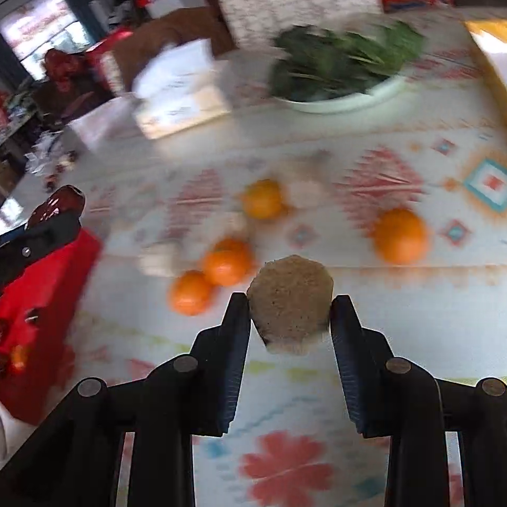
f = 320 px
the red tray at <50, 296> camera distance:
264 mm.
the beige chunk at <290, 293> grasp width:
29 mm.
